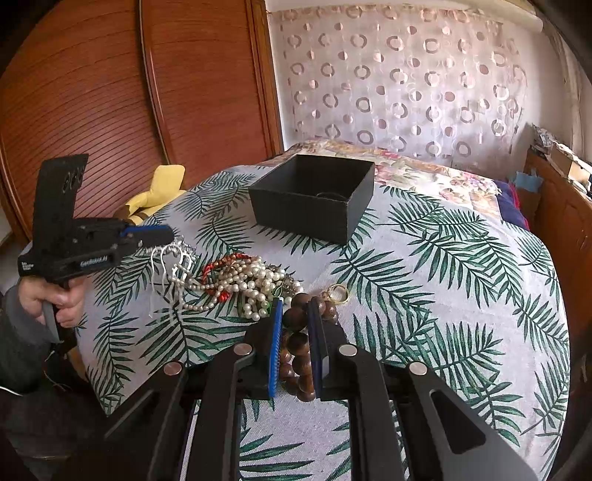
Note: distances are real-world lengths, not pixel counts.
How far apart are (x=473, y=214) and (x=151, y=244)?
16.87 inches

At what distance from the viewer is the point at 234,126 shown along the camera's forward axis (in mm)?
1099

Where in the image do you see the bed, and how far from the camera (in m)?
(425, 288), 0.192 m

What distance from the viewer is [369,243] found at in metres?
0.252

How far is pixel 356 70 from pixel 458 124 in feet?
3.272

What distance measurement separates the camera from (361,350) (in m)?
0.078

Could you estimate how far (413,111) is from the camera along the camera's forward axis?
4.908ft

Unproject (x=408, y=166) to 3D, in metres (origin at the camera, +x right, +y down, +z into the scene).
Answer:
(0.657, -0.482, 1.141)

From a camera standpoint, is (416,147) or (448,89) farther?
(416,147)

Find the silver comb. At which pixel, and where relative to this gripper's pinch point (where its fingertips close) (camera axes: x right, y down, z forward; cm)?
(172, 259), offset (-16.6, -2.3, 14.5)

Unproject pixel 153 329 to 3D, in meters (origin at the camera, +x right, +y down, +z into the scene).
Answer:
(-0.146, 0.083, 0.192)

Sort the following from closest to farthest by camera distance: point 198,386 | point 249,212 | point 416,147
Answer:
point 198,386 → point 249,212 → point 416,147

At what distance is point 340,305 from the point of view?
0.196m

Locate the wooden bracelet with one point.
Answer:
(296, 345)

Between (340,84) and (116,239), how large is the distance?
2196 millimetres

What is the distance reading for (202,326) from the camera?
0.193 metres

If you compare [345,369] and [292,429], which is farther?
[292,429]

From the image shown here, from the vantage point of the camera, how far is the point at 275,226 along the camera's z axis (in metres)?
0.292

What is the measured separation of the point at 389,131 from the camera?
5.683 feet

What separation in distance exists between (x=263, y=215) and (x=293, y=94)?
2240mm
